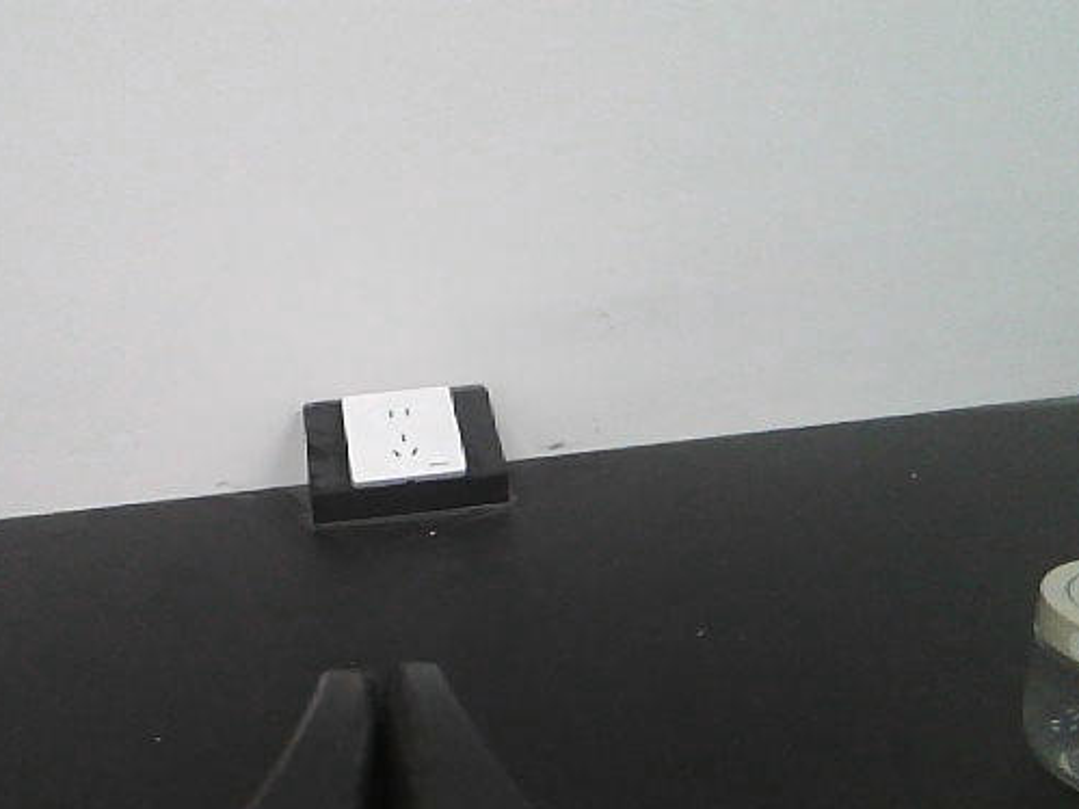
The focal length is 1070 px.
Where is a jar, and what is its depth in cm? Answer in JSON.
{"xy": [1058, 704], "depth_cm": 42.2}
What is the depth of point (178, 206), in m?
0.774
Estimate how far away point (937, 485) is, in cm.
73.4
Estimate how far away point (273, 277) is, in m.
0.797
